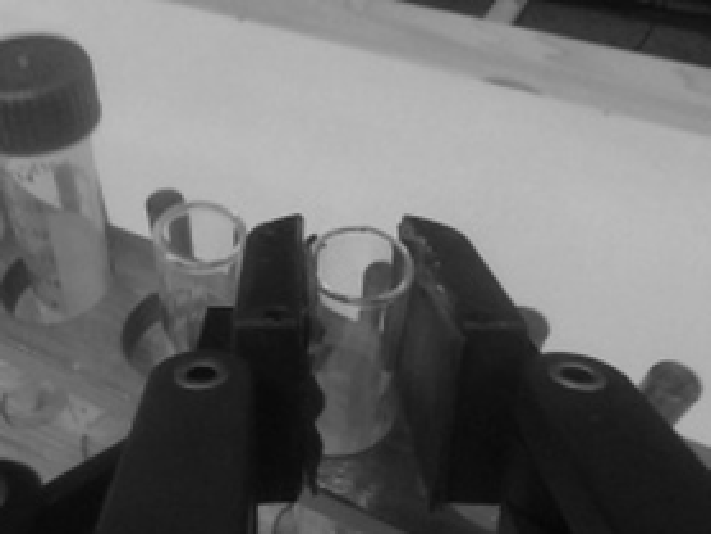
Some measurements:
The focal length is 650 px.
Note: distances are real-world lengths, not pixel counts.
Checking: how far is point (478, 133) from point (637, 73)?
Straight line: 5.3 in.
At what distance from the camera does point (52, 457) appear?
The depth is 6.8 in.
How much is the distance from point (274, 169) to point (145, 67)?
Roughly 4.2 in in a straight line.
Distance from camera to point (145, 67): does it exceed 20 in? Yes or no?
no
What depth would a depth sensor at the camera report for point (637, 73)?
Roughly 15.0 in.
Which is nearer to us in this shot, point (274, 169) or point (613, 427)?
Point (613, 427) is nearer.
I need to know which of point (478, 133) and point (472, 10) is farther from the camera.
It's point (472, 10).
